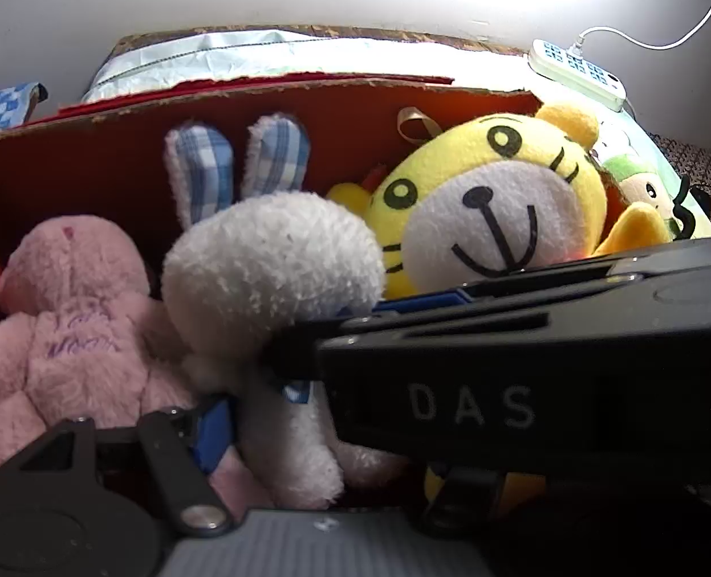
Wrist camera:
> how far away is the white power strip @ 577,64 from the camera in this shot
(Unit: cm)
55.6 centimeters
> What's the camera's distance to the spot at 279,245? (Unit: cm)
12.5 centimeters
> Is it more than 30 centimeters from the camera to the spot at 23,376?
No
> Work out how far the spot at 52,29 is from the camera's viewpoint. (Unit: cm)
38.9 centimeters
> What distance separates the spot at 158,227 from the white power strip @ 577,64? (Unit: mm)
679 millimeters
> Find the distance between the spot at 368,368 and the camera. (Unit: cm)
6.7 centimeters
